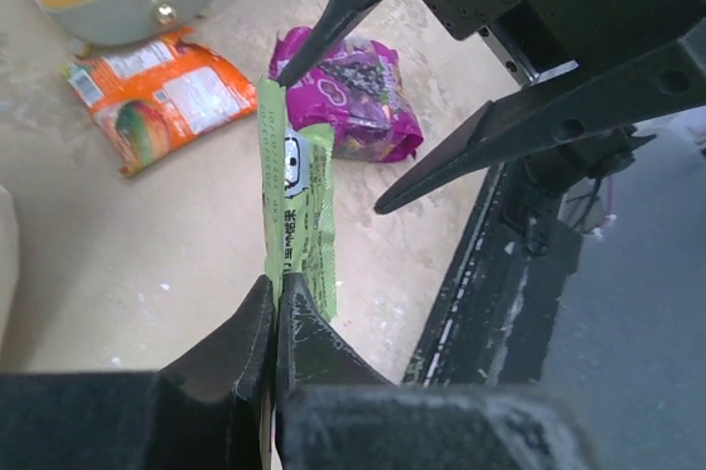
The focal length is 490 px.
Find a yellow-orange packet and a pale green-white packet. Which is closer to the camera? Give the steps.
Yellow-orange packet: pixel (155, 97), depth ~ 47.6 cm
Pale green-white packet: pixel (295, 156), depth ~ 14.7 cm
Compare the depths: 14.7 < 47.6
Closer to the camera: pale green-white packet
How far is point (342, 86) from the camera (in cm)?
52.0
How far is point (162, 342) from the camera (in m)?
0.41
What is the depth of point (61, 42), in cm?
50.8
